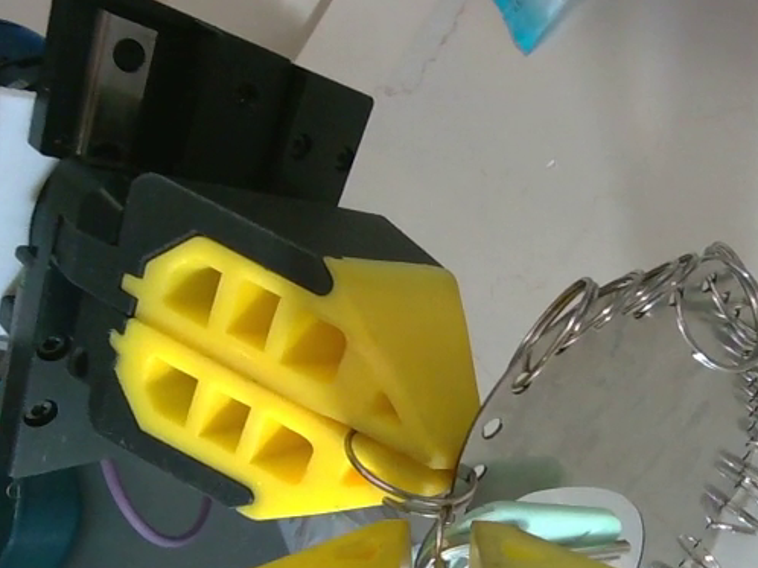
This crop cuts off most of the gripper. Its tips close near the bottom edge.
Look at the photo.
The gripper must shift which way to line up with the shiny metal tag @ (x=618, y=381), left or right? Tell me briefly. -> Right, no doubt.
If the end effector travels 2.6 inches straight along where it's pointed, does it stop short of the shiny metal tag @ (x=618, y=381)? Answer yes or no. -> no
